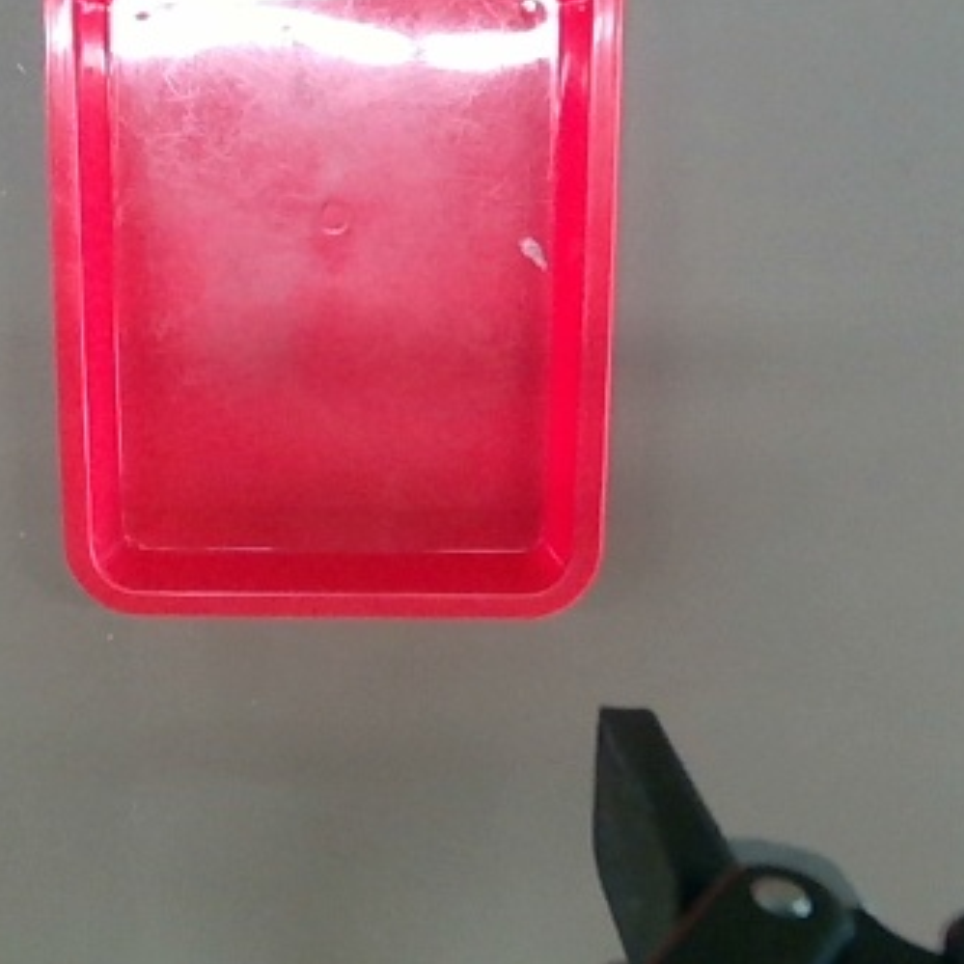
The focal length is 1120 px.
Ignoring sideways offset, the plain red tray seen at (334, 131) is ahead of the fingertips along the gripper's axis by 398 millimetres.
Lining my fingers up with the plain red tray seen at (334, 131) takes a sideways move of 6 millimetres right.
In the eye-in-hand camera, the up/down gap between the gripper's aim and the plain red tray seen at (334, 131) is 108 millimetres up.
